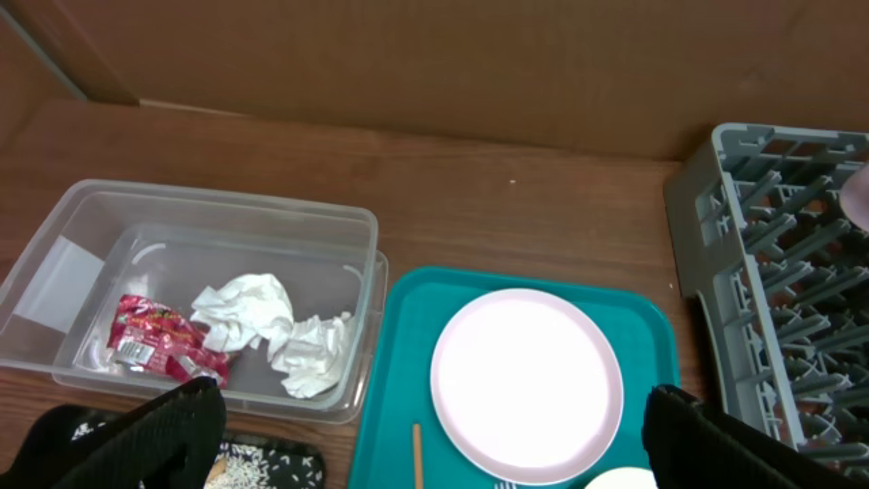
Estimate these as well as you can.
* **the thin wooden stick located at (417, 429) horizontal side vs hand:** left
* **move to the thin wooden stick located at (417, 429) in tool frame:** 0.018 m left / 0.271 m down / 0.230 m forward
